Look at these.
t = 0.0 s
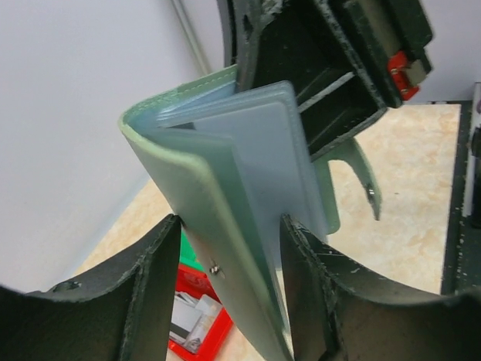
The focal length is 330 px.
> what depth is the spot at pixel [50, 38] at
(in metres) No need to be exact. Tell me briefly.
Roughly 0.68 meters from the viewpoint.
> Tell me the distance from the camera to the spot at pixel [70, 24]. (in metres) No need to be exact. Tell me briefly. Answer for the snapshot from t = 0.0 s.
It's about 0.71 meters away.
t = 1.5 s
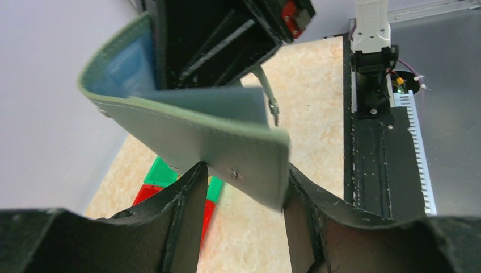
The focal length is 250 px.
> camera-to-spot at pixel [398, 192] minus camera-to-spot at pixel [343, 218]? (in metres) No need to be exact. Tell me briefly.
The gap is 0.37 meters.
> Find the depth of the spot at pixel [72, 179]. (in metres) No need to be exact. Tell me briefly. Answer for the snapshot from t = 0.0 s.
0.75 meters.
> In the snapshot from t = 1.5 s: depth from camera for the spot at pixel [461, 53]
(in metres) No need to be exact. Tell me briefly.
About 0.57 meters.
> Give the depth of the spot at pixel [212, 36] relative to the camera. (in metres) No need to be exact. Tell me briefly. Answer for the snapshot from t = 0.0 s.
Around 0.98 meters.
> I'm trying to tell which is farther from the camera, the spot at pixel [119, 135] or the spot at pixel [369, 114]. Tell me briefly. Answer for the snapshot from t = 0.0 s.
My answer is the spot at pixel [119, 135].
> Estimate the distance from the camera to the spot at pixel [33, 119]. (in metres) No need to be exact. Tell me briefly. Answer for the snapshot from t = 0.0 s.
I'd say 0.67 meters.
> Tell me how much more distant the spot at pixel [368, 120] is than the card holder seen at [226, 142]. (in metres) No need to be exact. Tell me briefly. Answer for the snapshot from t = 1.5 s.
The gap is 0.45 meters.
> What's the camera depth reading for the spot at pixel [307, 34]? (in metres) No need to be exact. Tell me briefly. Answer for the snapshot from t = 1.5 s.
It's 0.84 meters away.
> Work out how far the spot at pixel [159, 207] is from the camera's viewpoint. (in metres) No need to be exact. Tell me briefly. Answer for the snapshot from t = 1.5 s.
It's roughly 0.08 meters from the lens.
